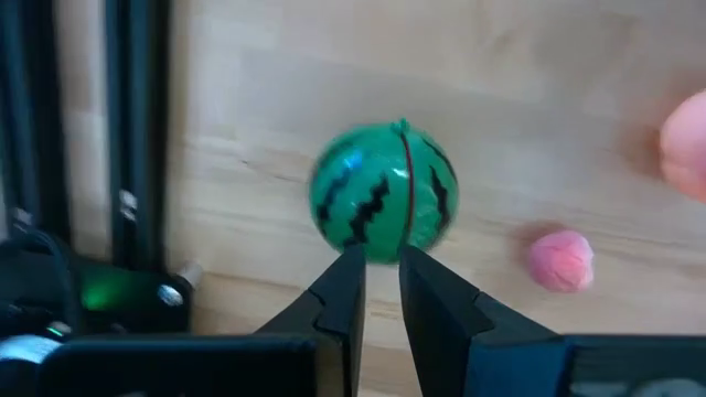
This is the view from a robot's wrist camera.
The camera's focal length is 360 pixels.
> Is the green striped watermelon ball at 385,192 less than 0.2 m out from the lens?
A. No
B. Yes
B
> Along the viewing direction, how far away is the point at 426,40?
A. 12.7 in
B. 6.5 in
B
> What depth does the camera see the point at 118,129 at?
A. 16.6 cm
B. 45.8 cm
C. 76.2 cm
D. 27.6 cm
A
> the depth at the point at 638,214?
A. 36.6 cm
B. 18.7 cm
B
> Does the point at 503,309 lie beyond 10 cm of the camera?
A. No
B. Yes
A
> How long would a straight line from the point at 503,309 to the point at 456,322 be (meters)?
0.011 m
